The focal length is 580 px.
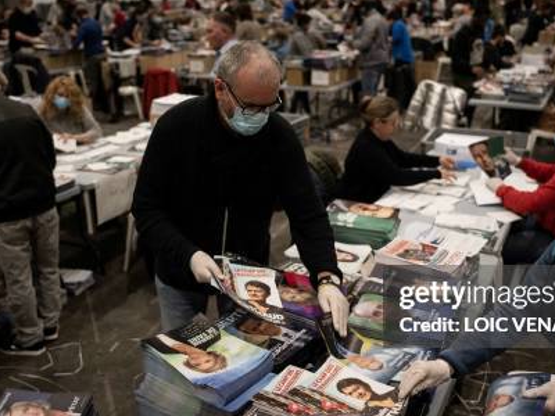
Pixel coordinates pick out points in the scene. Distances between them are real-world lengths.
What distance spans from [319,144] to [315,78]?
853 mm

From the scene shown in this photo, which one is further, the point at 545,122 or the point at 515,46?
the point at 515,46

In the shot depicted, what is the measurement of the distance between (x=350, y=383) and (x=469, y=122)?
641 cm

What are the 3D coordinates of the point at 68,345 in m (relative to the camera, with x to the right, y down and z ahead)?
(-1.25, 0.83, 3.54)

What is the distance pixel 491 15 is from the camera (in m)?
10.6

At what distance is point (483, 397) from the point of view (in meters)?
2.98

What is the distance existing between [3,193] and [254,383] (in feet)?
7.24

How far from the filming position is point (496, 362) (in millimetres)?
3271

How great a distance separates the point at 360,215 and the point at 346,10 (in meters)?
12.6

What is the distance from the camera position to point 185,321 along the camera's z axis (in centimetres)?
221

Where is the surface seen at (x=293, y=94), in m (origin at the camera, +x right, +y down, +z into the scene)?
(0.25, -1.71, 8.77)

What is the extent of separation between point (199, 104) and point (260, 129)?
0.22m

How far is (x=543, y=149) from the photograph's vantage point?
4.67m

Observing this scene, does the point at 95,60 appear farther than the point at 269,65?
Yes

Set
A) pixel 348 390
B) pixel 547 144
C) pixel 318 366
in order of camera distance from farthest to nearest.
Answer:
pixel 547 144
pixel 318 366
pixel 348 390

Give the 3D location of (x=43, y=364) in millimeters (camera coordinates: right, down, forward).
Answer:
(-1337, 896, 3381)

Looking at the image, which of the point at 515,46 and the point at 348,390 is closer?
the point at 348,390

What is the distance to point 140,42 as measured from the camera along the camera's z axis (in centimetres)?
1115

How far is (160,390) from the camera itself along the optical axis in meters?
1.46

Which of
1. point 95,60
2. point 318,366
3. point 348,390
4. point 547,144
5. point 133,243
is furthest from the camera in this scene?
point 95,60

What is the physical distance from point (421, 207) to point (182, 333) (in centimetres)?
202

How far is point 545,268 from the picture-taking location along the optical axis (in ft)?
5.28

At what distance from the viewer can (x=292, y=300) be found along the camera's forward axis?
170cm
